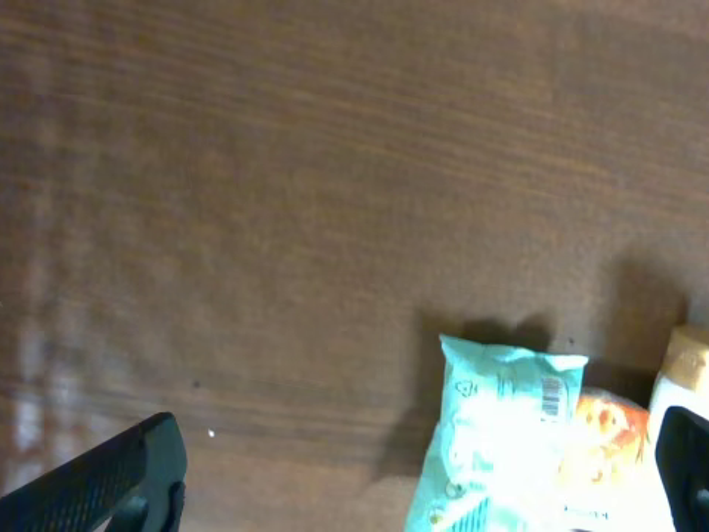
Say whether I should move up or down, in my camera's view, to point at the teal packet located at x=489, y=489. -> Down
Sideways, where's the barcode compared to the fingertips? -> 0.068 m right
Advance the TCP 0.2 m along its approach direction: would it remain short of the barcode? Return a boolean. -> False
Would you say the teal packet is left or right of the gripper? -> Right
